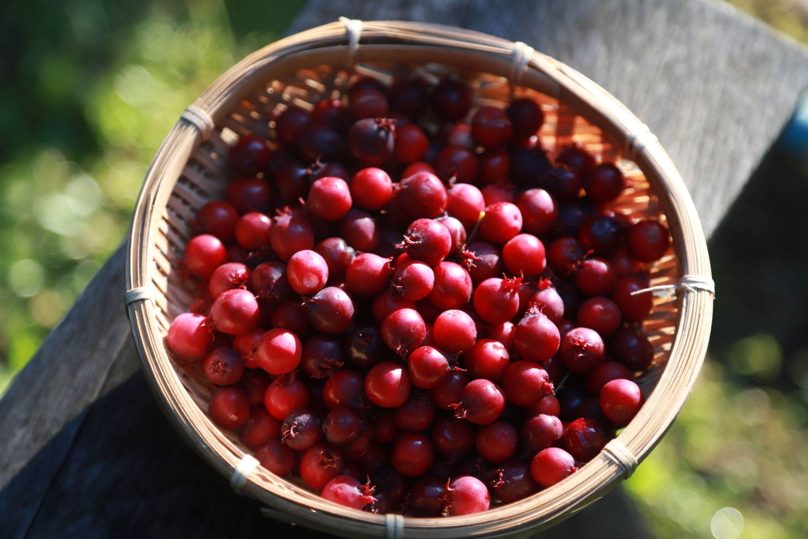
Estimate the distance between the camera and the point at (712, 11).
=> 28.3 cm
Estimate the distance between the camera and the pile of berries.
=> 21.4 cm
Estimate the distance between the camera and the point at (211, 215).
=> 23.0 cm
